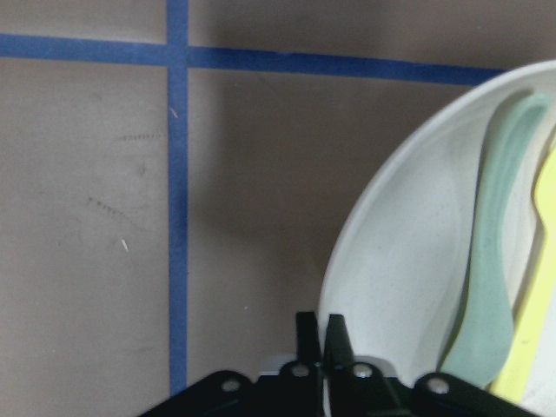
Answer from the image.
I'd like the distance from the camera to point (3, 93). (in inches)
Approximately 7.4 inches.

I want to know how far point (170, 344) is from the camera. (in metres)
0.236 metres, roughly.

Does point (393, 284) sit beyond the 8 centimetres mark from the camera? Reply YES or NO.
YES

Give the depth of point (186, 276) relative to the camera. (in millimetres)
228 millimetres, roughly.

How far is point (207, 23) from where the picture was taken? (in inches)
Its depth is about 7.7 inches.

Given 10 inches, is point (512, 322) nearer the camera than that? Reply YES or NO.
YES

